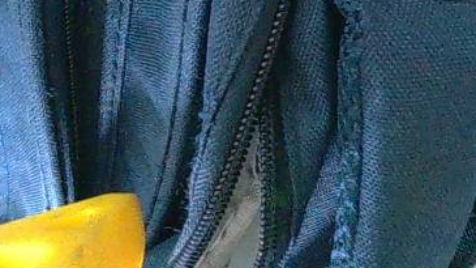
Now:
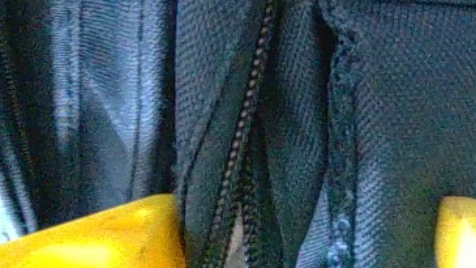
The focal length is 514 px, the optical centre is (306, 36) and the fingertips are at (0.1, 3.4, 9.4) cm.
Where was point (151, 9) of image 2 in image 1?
out of view
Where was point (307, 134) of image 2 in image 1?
[317, 100]
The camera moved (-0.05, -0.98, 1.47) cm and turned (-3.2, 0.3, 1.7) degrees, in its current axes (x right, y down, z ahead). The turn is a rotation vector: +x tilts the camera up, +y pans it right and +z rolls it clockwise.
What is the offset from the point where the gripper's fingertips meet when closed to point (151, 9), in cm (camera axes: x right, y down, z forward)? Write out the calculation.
Same point in image 1: out of view, so can't triangulate
Depth ≈ 8.6 cm
Right of the camera = (x − centre x) × depth ÷ focal length = (151 − 306) × 8.6 ÷ 514 = -2.6 cm
Down from the camera = (y − centre y) × depth ÷ focal length = (9 − 36) × 8.6 ÷ 514 = -0.5 cm
From the fingertips = (right, down, depth) − fingertips = (-2.6, -0.5, 8.6) − (0.1, 3.4, 9.4) = (-2.7, -3.9, -0.8) cm
Between the fingers? no
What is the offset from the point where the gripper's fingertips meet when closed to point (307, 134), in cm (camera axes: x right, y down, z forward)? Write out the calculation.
Same point in image 1: (317, 100)
Lens distortion: small
Without the rotation = (317, 100) rotated by (3.2, -0.3, -1.7) degrees = (316, 71)
Disparity in y = 71 − 134 = -63 px
Pixels from centre = 71 − 36 = 35 px
Depth = (focal length × move down − pixels from centre × move ahead) ÷ disparity = (514 × (-0.98) − 35 × 1.47) ÷ (-63) = (-503.72 − 51.45) ÷ (-63) = -555.17 ÷ (-63) = 8.8 cm
Right of the camera = (x − centre x) × depth ÷ focal length = (307 − 306) × 8.8 ÷ 514 = 0.0 cm
Down from the camera = (y − centre y) × depth ÷ focal length = (134 − 36) × 8.8 ÷ 514 = 1.7 cm
From the fingertips = (right, down, depth) − fingertips = (0.0, 1.7, 8.8) − (0.1, 3.4, 9.4) = (-0.1, -1.7, -0.6) cm
Between the fingers? maybe
